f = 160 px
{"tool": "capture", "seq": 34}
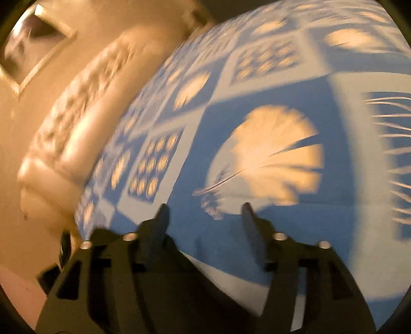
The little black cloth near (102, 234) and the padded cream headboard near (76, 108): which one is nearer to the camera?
The little black cloth
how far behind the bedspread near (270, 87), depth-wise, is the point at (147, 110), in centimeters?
39.9 centimeters
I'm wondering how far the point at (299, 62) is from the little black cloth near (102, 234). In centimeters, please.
50.8 centimeters
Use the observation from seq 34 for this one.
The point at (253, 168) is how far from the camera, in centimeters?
15.7 centimeters
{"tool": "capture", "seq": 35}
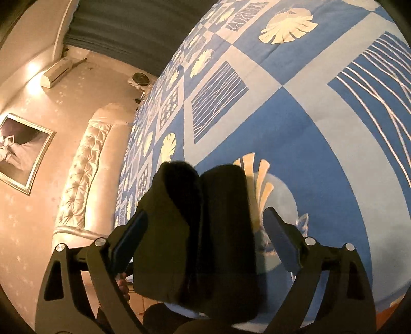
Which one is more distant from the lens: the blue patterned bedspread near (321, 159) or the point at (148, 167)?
The point at (148, 167)
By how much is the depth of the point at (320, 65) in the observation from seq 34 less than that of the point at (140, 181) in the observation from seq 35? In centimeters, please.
48.9 centimeters
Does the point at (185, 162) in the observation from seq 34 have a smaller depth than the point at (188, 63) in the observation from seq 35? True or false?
True
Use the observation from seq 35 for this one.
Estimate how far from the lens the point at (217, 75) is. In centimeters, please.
32.3 centimeters
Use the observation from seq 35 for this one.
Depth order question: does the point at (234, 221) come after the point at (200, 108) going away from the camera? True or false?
False
